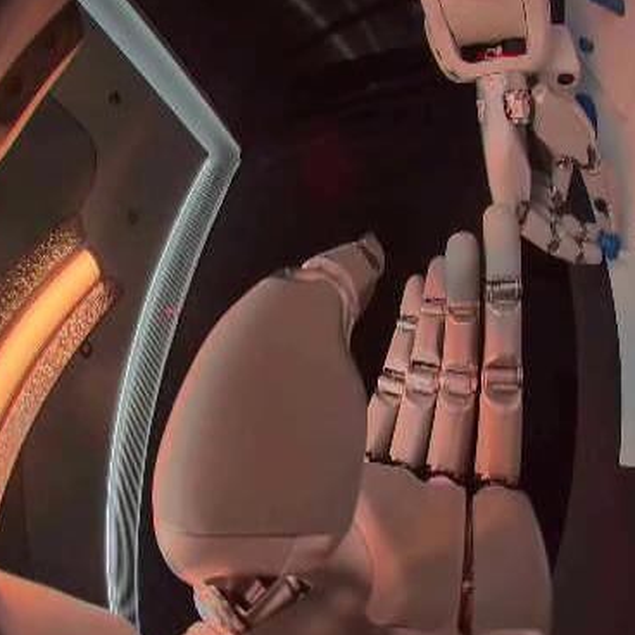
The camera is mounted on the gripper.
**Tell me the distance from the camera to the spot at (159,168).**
Roughly 5.7 ft.

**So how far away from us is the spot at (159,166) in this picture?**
About 5.7 ft.

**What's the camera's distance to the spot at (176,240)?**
About 6.4 ft from the camera.

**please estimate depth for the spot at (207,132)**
Its depth is about 6.4 ft.

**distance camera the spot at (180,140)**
Somewhere near 6.0 ft.

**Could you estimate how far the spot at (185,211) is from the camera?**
About 6.6 ft.

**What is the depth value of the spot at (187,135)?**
Somewhere near 6.2 ft.

